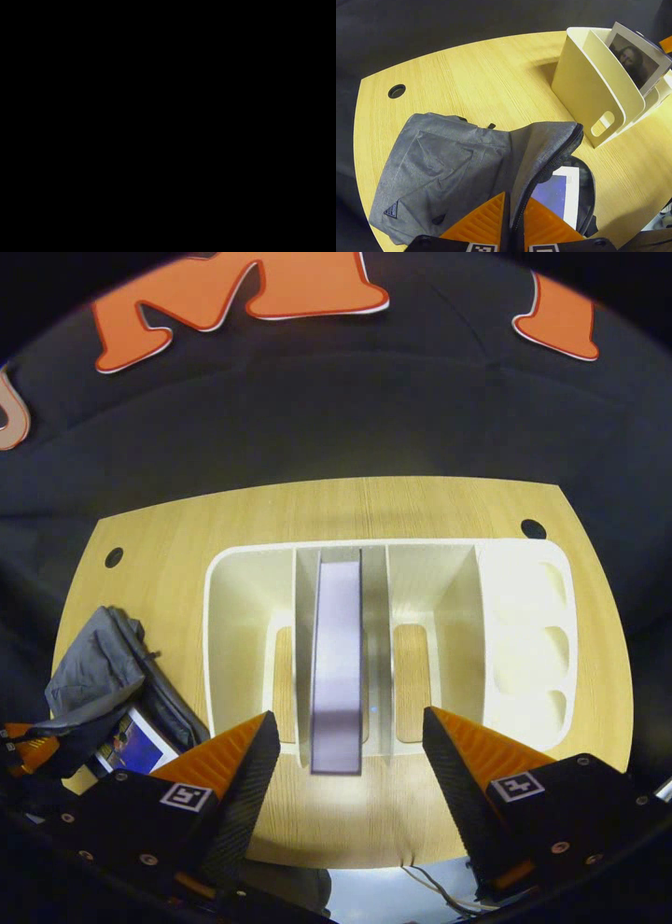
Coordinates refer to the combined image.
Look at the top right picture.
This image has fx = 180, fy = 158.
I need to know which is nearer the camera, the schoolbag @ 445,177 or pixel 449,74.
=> schoolbag @ 445,177
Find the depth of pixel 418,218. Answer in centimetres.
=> 24.6
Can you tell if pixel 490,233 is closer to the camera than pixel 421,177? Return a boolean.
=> true
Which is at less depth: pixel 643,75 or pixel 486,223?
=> pixel 486,223
